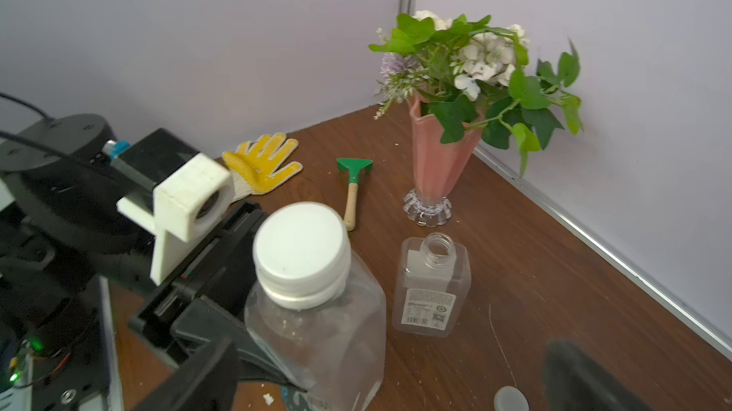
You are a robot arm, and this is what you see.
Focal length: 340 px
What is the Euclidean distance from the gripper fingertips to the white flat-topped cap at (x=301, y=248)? 59 millimeters
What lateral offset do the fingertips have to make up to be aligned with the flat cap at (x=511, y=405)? Right by 170 millimeters
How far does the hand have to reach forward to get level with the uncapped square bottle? 239 millimeters
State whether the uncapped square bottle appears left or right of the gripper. Right
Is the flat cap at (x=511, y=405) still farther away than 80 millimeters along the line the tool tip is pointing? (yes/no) Yes
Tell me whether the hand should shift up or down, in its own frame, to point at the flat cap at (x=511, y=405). Down
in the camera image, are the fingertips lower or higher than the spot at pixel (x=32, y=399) Higher
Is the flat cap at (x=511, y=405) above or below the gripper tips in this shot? Below
